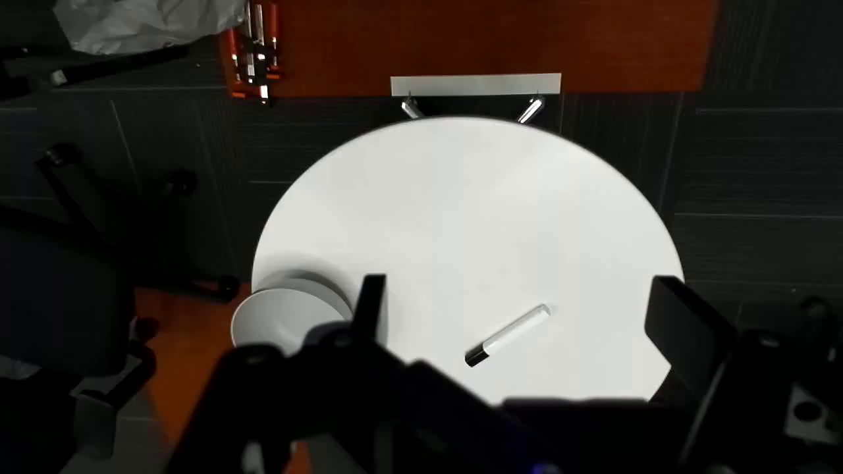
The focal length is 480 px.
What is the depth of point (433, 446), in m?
0.081
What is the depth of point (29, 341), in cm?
117.1
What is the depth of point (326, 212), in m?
0.625
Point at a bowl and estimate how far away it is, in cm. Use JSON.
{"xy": [283, 314], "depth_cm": 64.1}
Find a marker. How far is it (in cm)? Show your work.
Pixel: (507, 334)
Edge pixels: (466, 362), (548, 307)
Apparent size = √((548 - 466)² + (362 - 307)²) = 99 px
True size ≈ 14.0 cm
Depth = focal length · true size / apparent size = 480 · 14.0 / 99 = 67.9 cm
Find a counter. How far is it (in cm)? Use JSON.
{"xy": [461, 198], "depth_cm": 59.8}
